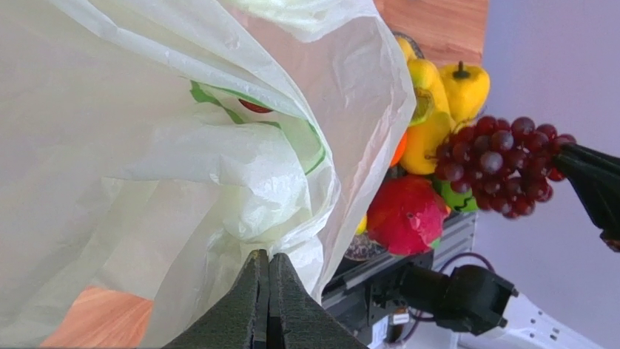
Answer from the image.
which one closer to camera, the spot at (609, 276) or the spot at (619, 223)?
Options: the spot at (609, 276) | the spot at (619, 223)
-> the spot at (619, 223)
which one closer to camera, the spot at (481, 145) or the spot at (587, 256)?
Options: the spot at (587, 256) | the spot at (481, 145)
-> the spot at (481, 145)
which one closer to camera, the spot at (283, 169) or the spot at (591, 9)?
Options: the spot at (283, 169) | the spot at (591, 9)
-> the spot at (283, 169)
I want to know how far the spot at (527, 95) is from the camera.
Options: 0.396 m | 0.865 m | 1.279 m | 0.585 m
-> 0.865 m
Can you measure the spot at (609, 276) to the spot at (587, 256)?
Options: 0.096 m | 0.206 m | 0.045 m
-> 0.045 m
